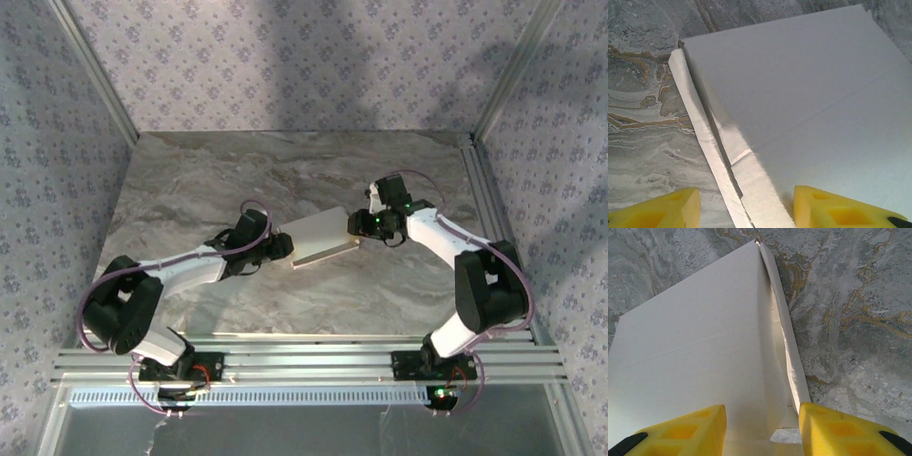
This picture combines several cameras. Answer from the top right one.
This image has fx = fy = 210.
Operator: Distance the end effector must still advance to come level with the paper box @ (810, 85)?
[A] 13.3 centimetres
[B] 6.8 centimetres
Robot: [B]
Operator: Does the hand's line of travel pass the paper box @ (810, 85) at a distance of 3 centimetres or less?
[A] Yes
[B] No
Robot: [B]
